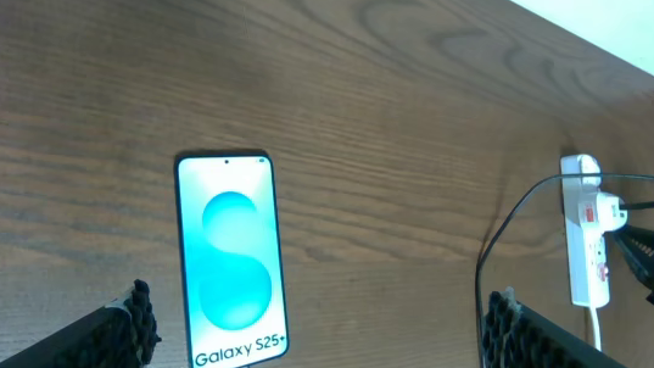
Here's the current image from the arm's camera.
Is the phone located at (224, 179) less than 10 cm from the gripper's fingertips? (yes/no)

No.

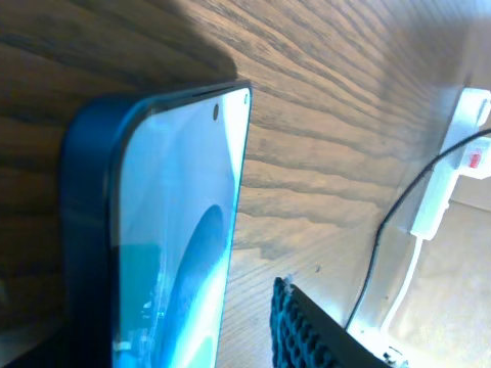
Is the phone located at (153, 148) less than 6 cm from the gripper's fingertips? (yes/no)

Yes.

